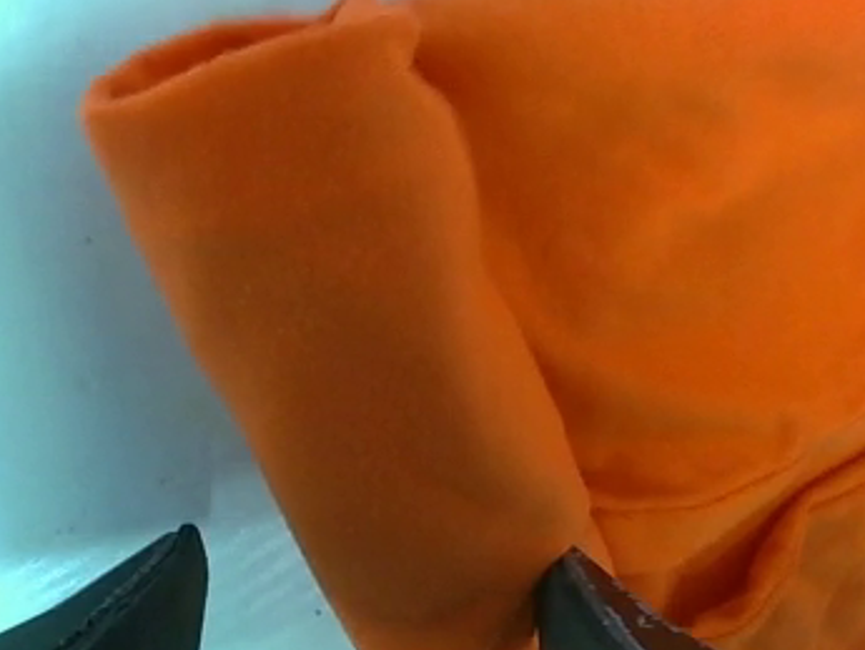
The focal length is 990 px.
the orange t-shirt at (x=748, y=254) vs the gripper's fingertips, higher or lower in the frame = higher
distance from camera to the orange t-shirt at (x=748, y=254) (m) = 0.15
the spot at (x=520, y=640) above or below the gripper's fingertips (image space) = below
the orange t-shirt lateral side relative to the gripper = right
